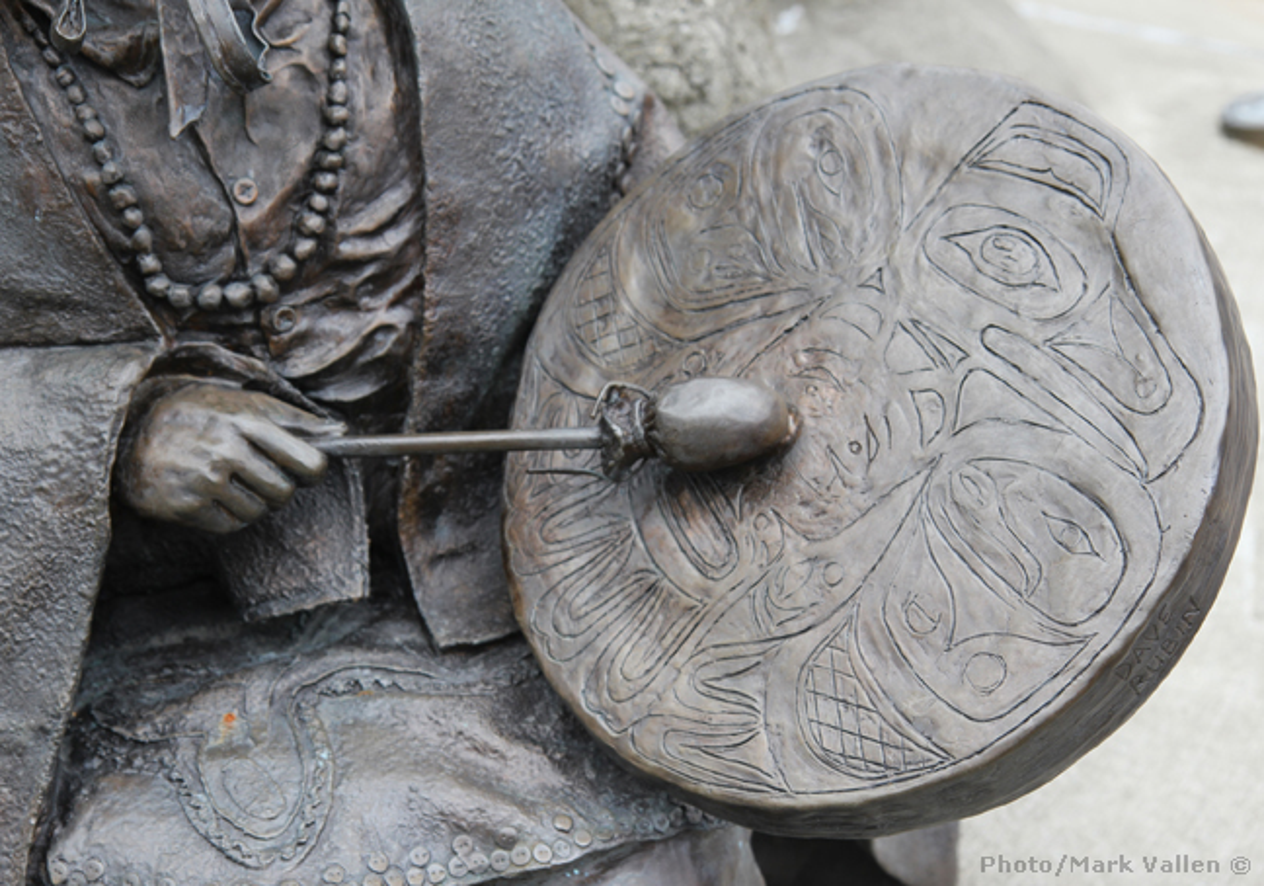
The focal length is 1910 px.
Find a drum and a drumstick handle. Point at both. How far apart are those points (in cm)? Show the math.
Drum: at (904, 465), depth ≈ 104.6 cm
Drumstick handle: at (457, 442), depth ≈ 109.5 cm
Difference across the image ≈ 24.9 cm
Depth difference = 109.5 − 104.6 = 4.9 cm
Straight-line distance = √(difference across the image² + depth difference²) = √(24.9² + 4.9²) = 25.4 cm
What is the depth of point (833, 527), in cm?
105.4
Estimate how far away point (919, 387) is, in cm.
105.3
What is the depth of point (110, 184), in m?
1.110
